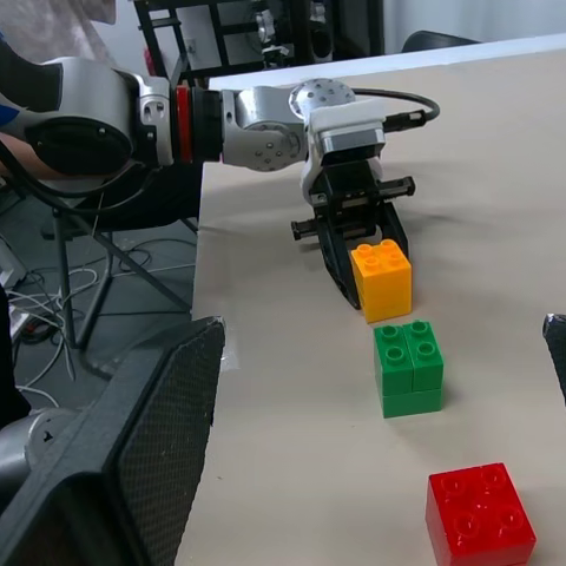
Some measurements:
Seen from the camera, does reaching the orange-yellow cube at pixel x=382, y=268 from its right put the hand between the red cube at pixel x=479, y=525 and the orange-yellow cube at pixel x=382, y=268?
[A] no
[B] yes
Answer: B
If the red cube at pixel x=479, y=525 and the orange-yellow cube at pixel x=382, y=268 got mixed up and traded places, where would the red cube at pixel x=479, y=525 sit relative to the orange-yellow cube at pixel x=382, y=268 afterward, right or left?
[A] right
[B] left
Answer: B
